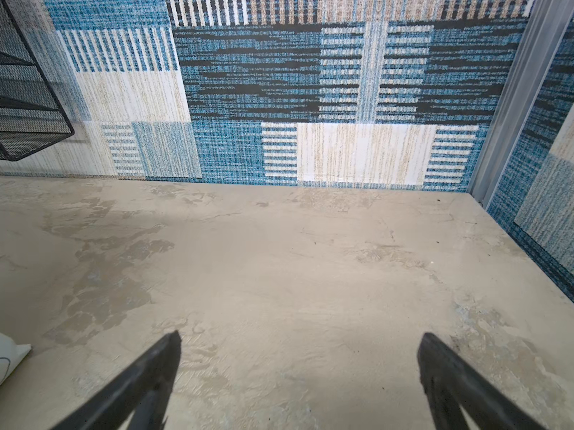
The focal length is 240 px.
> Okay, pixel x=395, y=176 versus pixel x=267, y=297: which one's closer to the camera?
pixel x=267, y=297
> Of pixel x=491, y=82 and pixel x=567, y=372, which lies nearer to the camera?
pixel x=567, y=372
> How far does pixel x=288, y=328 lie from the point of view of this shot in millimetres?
235 mm
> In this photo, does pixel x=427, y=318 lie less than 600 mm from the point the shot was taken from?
yes
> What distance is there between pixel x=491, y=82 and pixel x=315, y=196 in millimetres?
337 mm
